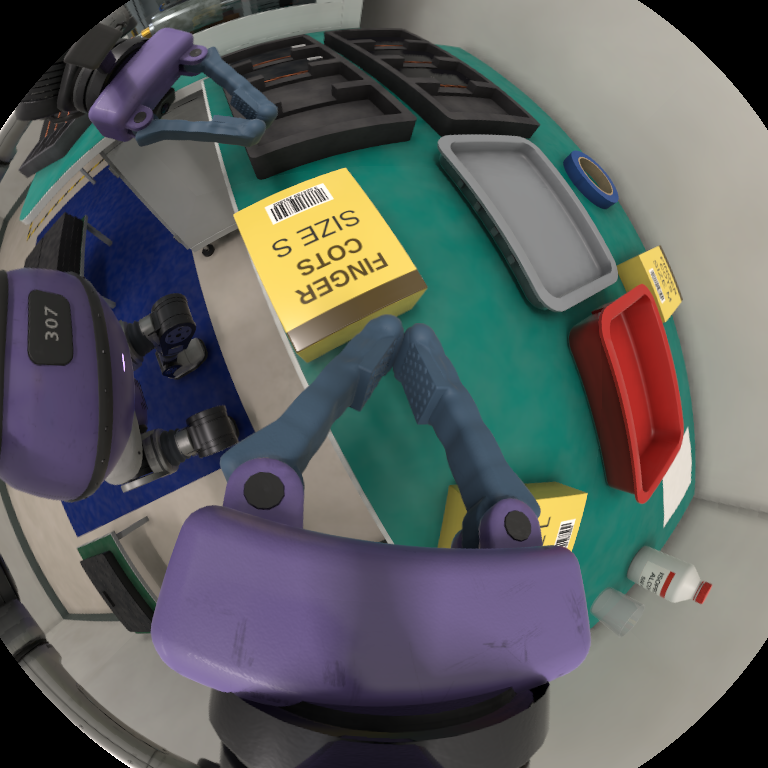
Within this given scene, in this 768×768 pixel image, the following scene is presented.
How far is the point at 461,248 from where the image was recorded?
24.4 cm

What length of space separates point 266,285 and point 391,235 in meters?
0.10

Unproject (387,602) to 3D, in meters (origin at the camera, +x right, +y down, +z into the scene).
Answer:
(0.001, 0.034, 0.034)

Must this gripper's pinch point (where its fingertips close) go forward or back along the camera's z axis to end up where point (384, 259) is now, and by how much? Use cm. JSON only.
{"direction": "forward", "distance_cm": 4.6}

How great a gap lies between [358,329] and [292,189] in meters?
0.13

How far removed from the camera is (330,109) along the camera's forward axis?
22.7 centimetres

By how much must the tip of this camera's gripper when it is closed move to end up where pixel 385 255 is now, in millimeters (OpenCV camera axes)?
(-6, -70, 46)

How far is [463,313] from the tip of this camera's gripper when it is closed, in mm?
132

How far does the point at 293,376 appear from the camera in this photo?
98.9 centimetres

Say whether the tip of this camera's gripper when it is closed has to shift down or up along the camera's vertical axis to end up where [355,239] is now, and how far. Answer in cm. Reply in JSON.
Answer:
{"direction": "up", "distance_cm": 8.2}

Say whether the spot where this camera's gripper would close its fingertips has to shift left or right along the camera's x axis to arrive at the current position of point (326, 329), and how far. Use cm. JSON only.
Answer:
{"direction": "left", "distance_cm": 4.4}

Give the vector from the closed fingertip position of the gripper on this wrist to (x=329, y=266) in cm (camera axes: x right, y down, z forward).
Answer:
(-4.4, -6.0, 4.0)

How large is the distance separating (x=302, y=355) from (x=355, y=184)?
0.14m

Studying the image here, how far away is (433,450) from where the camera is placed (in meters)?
0.23

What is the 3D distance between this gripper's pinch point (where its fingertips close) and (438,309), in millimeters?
119

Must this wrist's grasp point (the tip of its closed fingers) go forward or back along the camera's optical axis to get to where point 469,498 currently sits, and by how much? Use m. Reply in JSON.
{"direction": "back", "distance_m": 0.052}

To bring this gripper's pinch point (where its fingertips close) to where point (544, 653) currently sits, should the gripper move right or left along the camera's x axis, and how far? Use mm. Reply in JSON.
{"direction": "right", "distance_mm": 22}

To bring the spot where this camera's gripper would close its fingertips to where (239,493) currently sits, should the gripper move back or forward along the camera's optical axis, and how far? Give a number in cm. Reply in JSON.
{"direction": "back", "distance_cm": 8.3}

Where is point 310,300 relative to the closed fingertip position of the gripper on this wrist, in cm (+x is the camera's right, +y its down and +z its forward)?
(-5.5, -3.5, 3.8)

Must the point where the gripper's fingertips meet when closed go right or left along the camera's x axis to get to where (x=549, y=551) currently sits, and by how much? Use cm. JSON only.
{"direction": "right", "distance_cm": 3.0}
